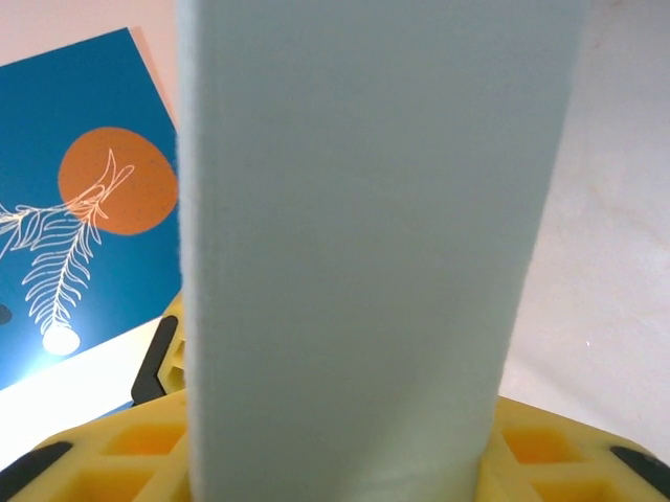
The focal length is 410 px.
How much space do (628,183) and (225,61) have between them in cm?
14.4

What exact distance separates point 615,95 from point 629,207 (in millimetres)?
38

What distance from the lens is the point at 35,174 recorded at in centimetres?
57.3

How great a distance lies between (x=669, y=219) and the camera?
12.9 centimetres

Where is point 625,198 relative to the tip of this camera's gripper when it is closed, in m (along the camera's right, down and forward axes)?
(0.099, -0.052, 0.046)

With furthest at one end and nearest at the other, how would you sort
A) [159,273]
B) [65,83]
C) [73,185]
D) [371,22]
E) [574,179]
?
[159,273]
[73,185]
[65,83]
[574,179]
[371,22]

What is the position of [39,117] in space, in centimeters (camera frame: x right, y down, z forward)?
(-40.0, -18.2, 55.5)

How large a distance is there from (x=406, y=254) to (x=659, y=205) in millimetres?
123

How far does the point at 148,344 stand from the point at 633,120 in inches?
28.29

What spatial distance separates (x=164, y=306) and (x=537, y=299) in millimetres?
621

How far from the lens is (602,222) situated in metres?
0.153

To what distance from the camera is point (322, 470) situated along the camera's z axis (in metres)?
0.060

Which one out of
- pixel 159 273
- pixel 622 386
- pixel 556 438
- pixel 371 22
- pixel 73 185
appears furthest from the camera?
pixel 159 273

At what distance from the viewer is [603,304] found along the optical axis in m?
0.170

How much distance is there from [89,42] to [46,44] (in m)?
0.050

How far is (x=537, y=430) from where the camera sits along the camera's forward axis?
0.226 ft

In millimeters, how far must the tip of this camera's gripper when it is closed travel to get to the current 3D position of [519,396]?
225

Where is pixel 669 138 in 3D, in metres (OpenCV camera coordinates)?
(0.098, -0.033, 0.119)

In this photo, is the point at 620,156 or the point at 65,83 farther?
the point at 65,83

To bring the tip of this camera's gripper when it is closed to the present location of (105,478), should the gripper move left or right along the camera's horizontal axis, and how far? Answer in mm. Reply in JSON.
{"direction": "left", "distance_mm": 34}

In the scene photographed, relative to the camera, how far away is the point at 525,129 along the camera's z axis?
0.051 m

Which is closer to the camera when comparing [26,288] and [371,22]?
[371,22]

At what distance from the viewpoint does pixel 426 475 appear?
2.42 inches

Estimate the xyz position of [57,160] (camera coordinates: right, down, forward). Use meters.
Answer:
(-0.391, -0.128, 0.577)

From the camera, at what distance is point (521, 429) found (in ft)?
0.226

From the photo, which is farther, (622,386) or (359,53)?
(622,386)

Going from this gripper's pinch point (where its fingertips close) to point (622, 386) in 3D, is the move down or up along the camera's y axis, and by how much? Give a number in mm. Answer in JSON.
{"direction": "down", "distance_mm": 26}
